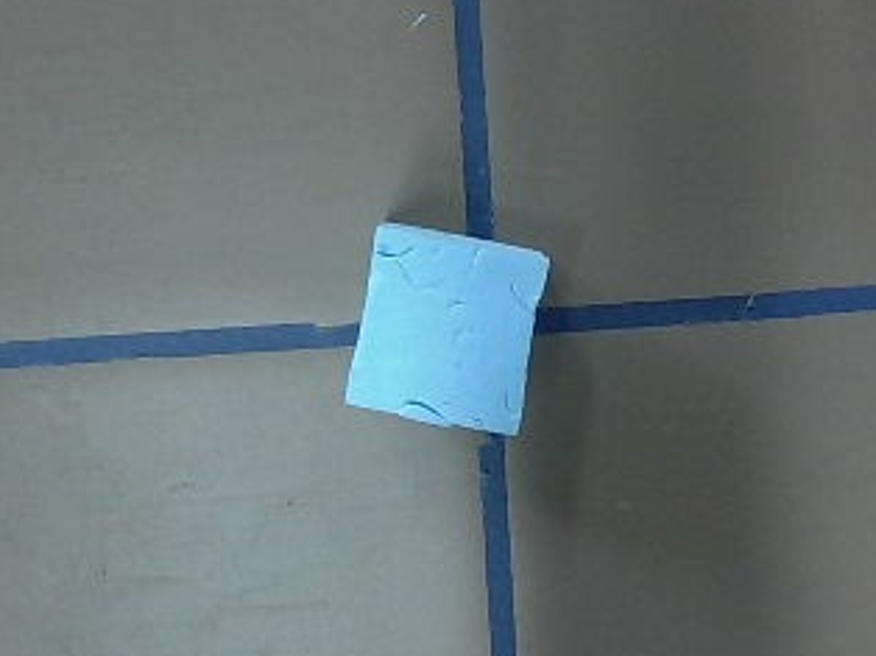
- Let me know whether the pale sky-blue foam cube exceeds 30 millimetres in width.
- Yes
